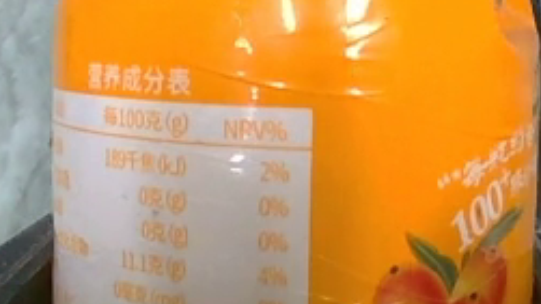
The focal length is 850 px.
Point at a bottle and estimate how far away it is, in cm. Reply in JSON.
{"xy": [292, 145], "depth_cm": 8.2}
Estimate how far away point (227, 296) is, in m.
0.083
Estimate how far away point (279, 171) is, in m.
0.082
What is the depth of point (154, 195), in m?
0.085
